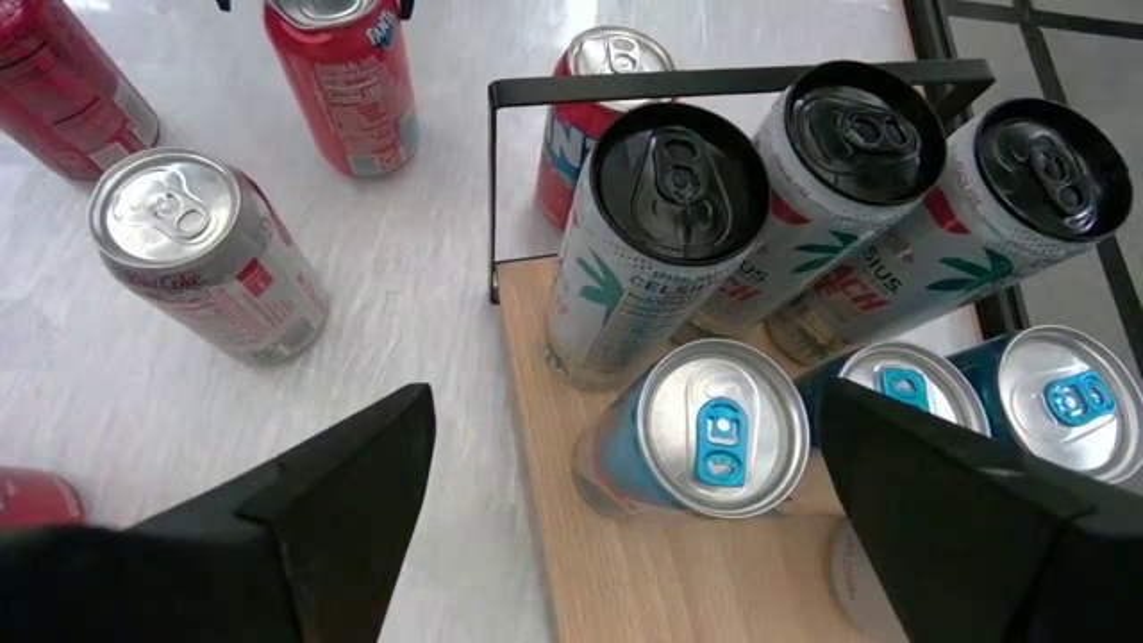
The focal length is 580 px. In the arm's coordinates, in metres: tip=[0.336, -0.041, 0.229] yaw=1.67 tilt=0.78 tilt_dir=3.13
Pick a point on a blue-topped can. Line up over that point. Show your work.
Blue-topped can: at (1054, 383)
Where the gripper would land: (542, 514)
Offset right in the image ≈ 0.155 m
Offset up in the image ≈ 0.031 m
Image right, in the arm's axes = (cos(yaw), sin(yaw)) = (cos(1.67), sin(1.67)) = (-0.099, 0.995)
Image up, in the arm's axes = (-sin(yaw), cos(yaw)) = (-0.995, -0.099)
Move = offset right × image right + offset up × image up = 0.155 × (-0.099, 0.995) + 0.031 × (-0.995, -0.099) = (-0.046, 0.151) m
Target = tip + move = (0.336, -0.041) + (-0.046, 0.151) = (0.290, 0.110) m
Length of the move = √((-0.046)² + 0.151²) = 0.158 m
Lined up before moving (within 0.02 m)? 0.158 ≥ 0.02, so no
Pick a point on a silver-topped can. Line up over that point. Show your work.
Silver-topped can: at (200, 252)
Where the gripper would land: (542, 514)
Offset right in the image ≈ -0.140 m
Offset up in the image ≈ 0.084 m
Image right, in the arm's axes = (cos(yaw), sin(yaw)) = (cos(1.67), sin(1.67)) = (-0.099, 0.995)
Image up, in the arm's axes = (-sin(yaw), cos(yaw)) = (-0.995, -0.099)
Move = offset right × image right + offset up × image up = -0.140 × (-0.099, 0.995) + 0.084 × (-0.995, -0.099) = (-0.070, -0.148) m
Target = tip + move = (0.336, -0.041) + (-0.070, -0.148) = (0.266, -0.189) m
Length of the move = √((-0.070)² + (-0.148)²) = 0.164 m
Lined up before moving (within 0.02 m)? 0.164 ≥ 0.02, so no
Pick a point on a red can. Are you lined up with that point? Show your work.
Red can: at (334, 36)
Where the gripper would land: (542, 514)
Offset right in the image ≈ -0.109 m
Offset up in the image ≈ 0.203 m
Image right, in the arm's axes = (cos(yaw), sin(yaw)) = (cos(1.67), sin(1.67)) = (-0.099, 0.995)
Image up, in the arm's axes = (-sin(yaw), cos(yaw)) = (-0.995, -0.099)
Move = offset right × image right + offset up × image up = -0.109 × (-0.099, 0.995) + 0.203 × (-0.995, -0.099) = (-0.191, -0.129) m
Target = tip + move = (0.336, -0.041) + (-0.191, -0.129) = (0.145, -0.170) m
Length of the move = √((-0.191)² + (-0.129)²) = 0.230 m
Lined up (within 0.02 m)? 0.230 ≥ 0.02, so no
